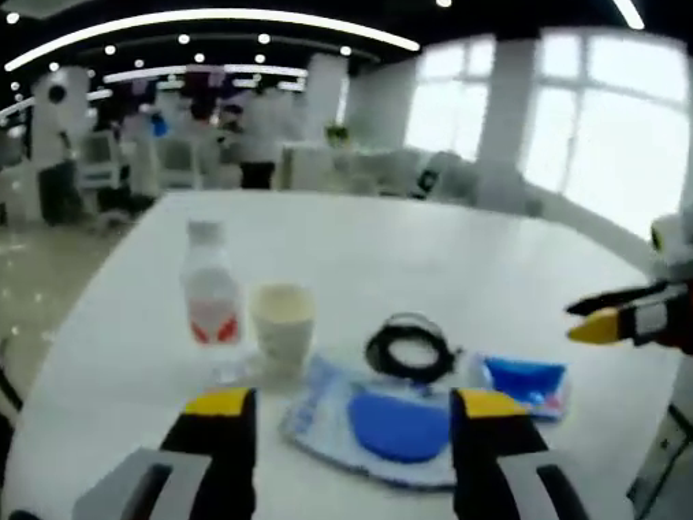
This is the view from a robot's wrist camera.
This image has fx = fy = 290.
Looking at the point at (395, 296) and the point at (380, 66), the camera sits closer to the point at (395, 296).
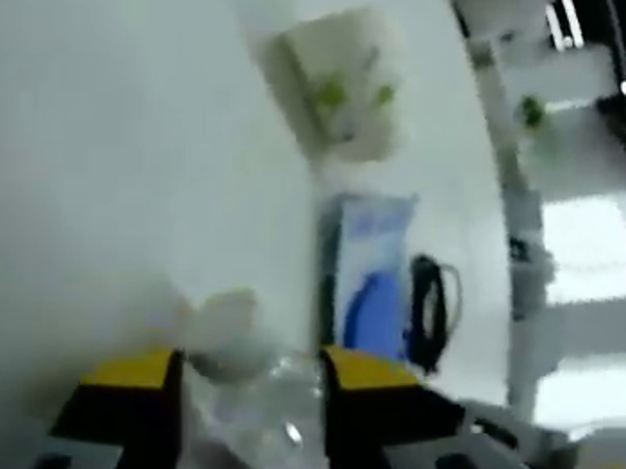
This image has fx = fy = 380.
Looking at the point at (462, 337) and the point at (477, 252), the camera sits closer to the point at (462, 337).
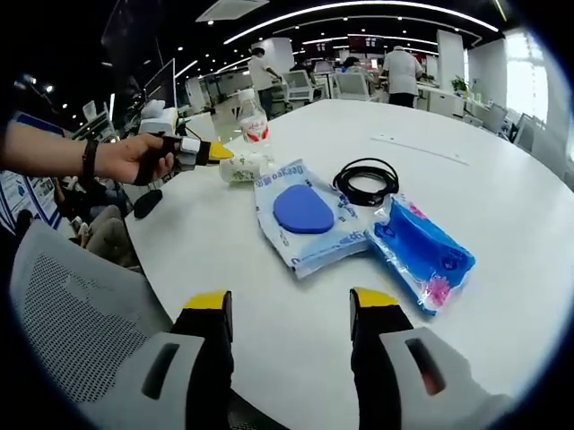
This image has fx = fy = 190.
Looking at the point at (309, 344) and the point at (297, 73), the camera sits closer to the point at (309, 344).
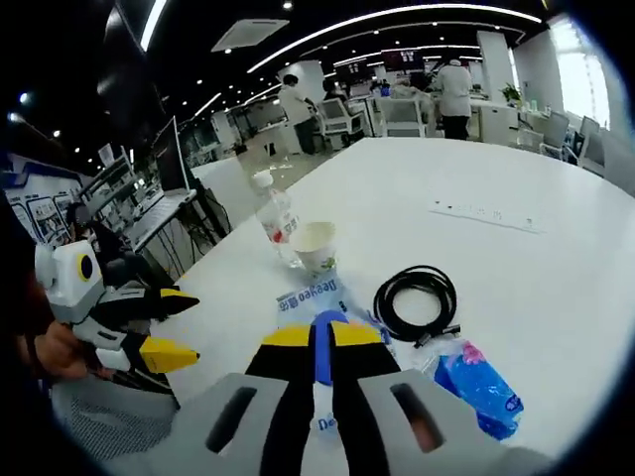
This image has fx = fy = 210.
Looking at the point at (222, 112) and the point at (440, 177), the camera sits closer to the point at (440, 177).
